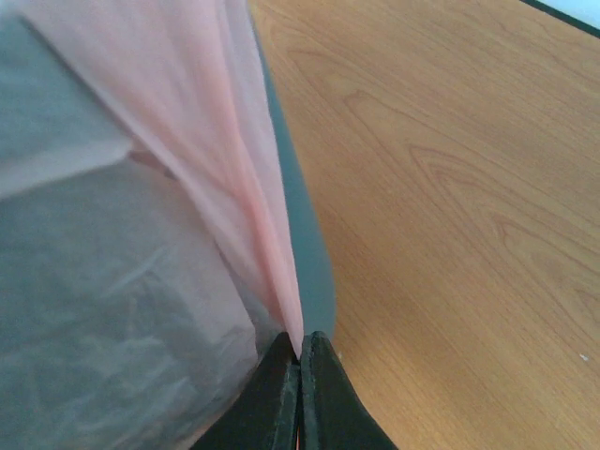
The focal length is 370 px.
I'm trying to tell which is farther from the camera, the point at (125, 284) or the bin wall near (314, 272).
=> The bin wall near (314, 272).
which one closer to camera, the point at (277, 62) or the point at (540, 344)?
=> The point at (540, 344).
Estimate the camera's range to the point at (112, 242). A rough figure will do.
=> Roughly 26 centimeters.
